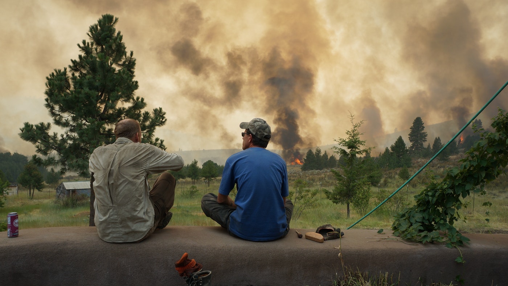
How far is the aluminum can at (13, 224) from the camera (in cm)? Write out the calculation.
Edges: (12, 212), (12, 237)
True size ≈ 25.7 cm
Apparent size = 237 − 212 = 25 px
Focal length ≈ 330 px
Depth = focal length × true size ÷ apparent size = 330 × 25.7 ÷ 25 = 339.2 cm
